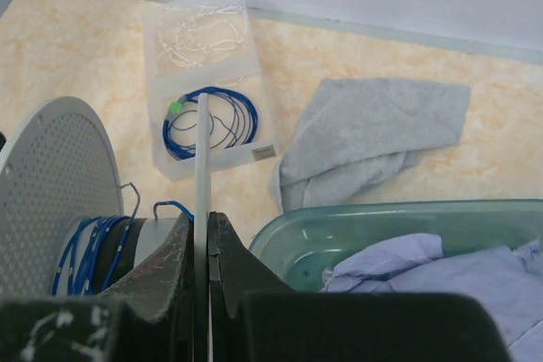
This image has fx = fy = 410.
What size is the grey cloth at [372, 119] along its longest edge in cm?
26.3 centimeters.

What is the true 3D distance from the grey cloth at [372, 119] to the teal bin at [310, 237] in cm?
17.5 centimeters.

